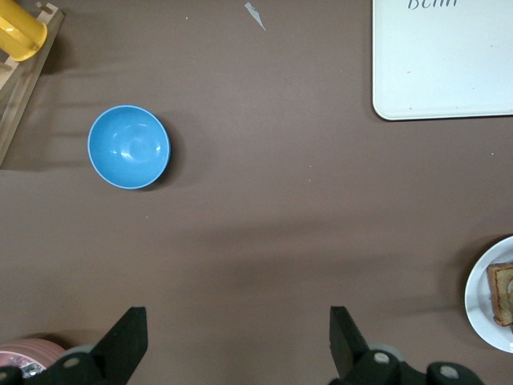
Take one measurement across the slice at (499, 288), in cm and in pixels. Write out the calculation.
Real size ≈ 11.2 cm
Endpoints: (499, 263), (499, 324)
Size in pixels = 324 - 263 = 61 px
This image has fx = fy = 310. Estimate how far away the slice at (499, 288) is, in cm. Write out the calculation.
Distance from the camera = focal length · real size / size in pixels = 310 · 11.2 / 61 = 56.9 cm
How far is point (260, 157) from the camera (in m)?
0.545
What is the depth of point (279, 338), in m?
0.585
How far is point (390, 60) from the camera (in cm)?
51.8
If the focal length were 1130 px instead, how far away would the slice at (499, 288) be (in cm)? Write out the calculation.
Distance from the camera = focal length · real size / size in pixels = 1130 · 11.2 / 61 = 207.5 cm
